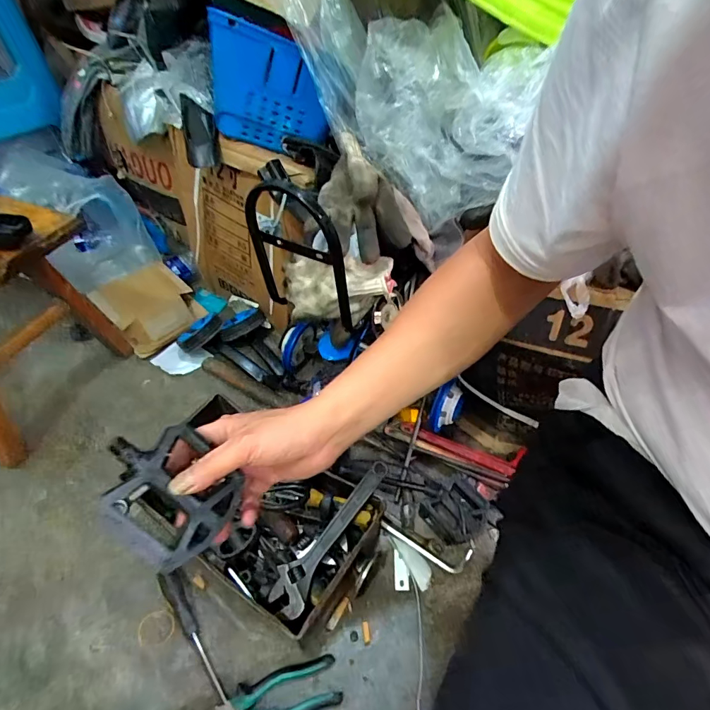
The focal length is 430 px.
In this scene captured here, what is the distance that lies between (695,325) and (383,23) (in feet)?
1.814

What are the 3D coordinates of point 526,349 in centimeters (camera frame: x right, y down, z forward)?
(23.8, -0.8, 59.2)

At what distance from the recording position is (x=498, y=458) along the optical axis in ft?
2.544

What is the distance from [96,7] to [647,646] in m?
1.518

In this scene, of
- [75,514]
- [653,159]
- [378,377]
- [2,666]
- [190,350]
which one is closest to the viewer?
[653,159]

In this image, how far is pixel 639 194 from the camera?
0.599 feet

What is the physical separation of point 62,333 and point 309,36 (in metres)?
0.810

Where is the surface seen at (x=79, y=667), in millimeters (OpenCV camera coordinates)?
(-373, 423, 577)

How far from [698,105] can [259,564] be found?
0.685 m

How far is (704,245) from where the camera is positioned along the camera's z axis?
17.6 centimetres

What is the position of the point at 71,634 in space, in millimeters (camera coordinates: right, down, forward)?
(-399, 394, 600)

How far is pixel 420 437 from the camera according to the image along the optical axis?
2.620ft

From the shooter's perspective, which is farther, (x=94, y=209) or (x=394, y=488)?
(x=94, y=209)

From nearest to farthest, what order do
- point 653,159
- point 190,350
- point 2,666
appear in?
point 653,159 < point 2,666 < point 190,350

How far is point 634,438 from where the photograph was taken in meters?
0.307

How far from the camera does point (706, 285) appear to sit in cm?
18.2

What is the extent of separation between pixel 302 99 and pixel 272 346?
490 millimetres

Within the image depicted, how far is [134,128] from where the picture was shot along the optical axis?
879mm

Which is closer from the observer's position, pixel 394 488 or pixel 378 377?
pixel 378 377

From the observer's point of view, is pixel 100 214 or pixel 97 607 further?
pixel 100 214

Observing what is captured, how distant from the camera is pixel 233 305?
38.93 inches

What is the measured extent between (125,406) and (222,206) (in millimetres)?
424

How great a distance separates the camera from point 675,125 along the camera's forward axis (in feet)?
0.534
